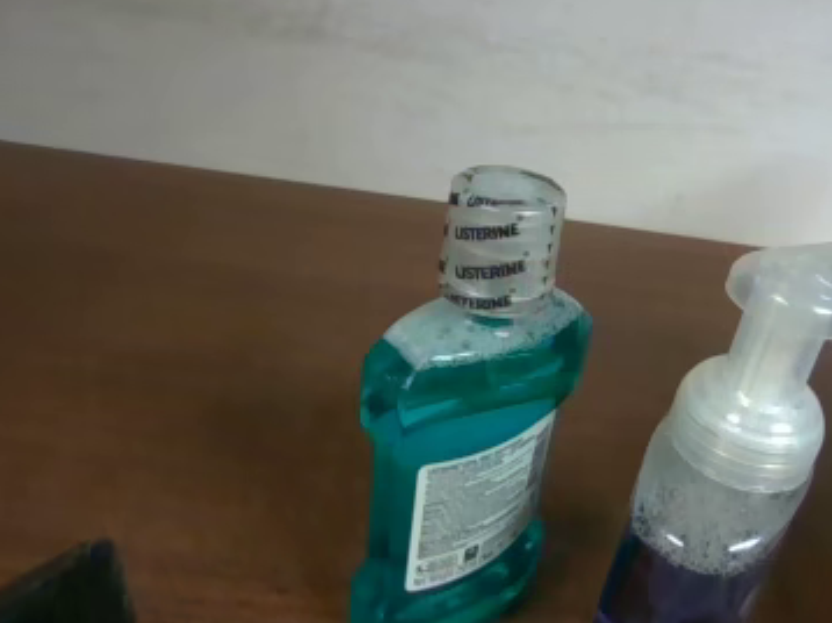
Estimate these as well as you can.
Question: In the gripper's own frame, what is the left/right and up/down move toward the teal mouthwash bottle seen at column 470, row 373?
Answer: You'd move 1 centimeter left and 3 centimeters down.

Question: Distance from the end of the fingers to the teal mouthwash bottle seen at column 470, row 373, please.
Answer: It's 11 centimeters.

